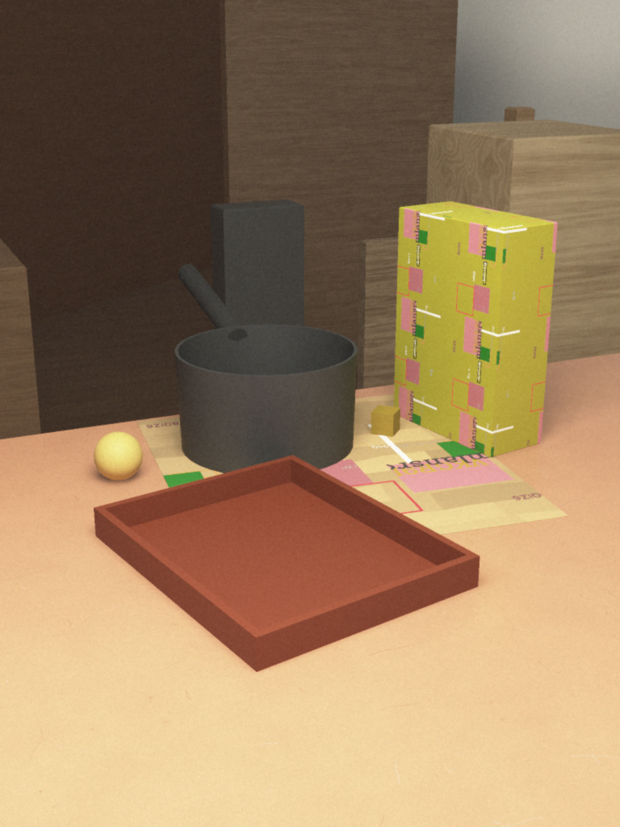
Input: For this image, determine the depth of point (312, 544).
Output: 0.845 m
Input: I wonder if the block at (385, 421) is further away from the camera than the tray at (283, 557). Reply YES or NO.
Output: YES
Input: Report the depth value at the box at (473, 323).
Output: 1.004 m
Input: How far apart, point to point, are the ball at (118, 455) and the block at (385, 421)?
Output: 0.270 m
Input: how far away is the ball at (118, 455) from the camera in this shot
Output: 0.947 m
